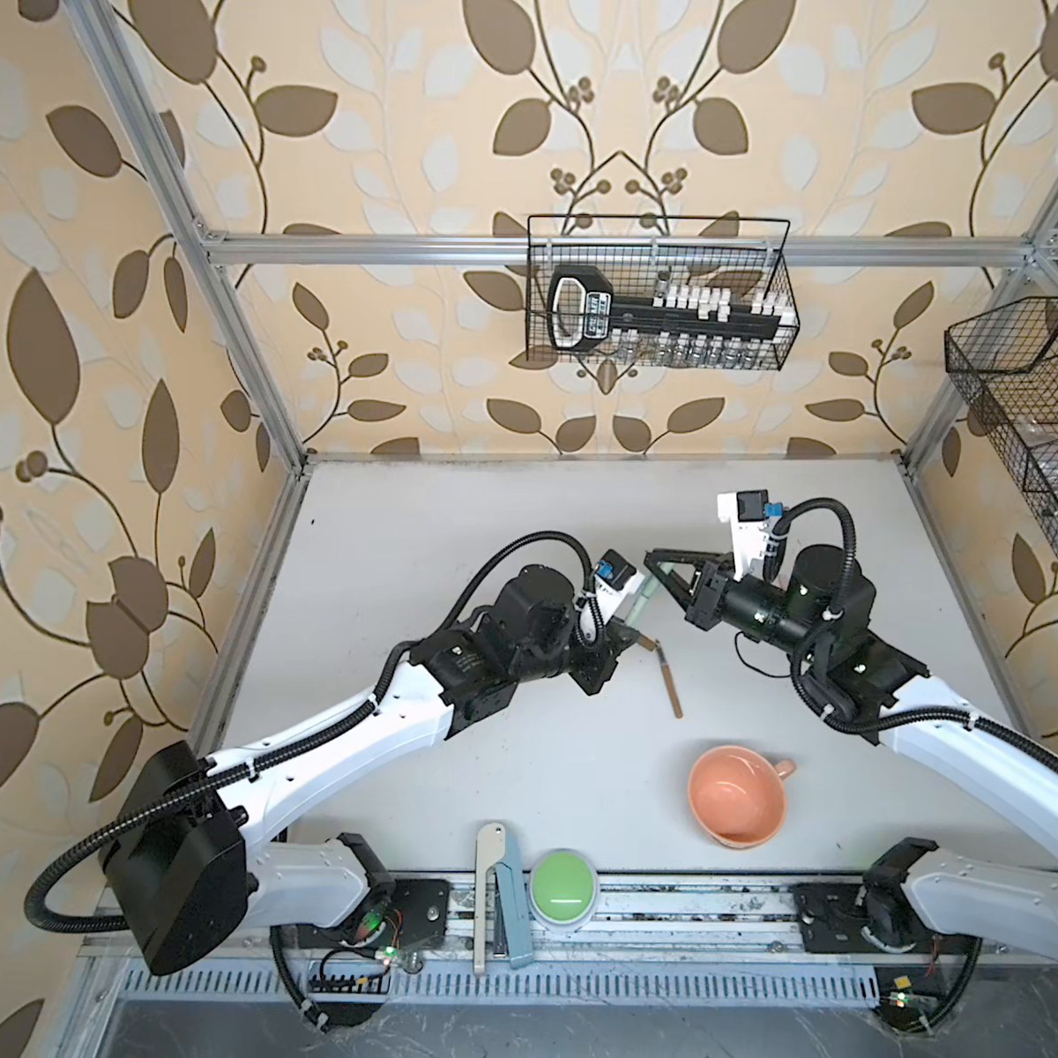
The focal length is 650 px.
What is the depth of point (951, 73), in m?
0.774
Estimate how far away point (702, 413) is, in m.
1.181
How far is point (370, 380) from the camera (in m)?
1.128
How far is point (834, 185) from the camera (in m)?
0.876
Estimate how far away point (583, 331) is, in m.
0.875
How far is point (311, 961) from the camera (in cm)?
72.7
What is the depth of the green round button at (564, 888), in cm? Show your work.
Edges: (530, 888), (599, 888)
Actual span ~ 8.1 cm
Span in the image = 599 - 530 = 69 px
Distance from the camera = focal length * actual span / span in the image = 650 * 8.1 / 69 = 76.3 cm
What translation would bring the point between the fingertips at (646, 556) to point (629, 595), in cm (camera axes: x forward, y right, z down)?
-5.3, -2.5, 3.8
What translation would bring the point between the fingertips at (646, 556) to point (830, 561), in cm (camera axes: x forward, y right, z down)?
-14.3, 14.8, -0.3
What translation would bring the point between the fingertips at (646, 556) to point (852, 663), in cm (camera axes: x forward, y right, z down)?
-13.0, 17.4, 9.2
